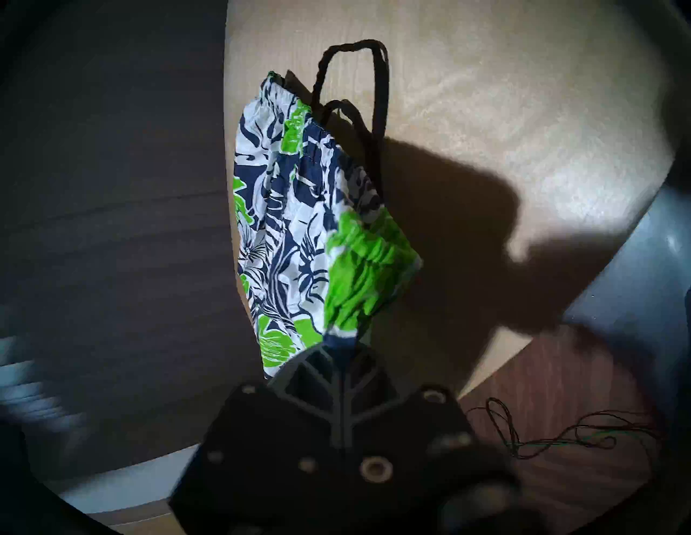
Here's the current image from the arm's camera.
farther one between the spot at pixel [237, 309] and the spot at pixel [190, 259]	The spot at pixel [237, 309].
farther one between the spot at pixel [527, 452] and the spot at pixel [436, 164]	The spot at pixel [527, 452].
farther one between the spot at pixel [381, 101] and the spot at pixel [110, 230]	The spot at pixel [110, 230].
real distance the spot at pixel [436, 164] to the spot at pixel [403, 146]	2.5 centimetres.
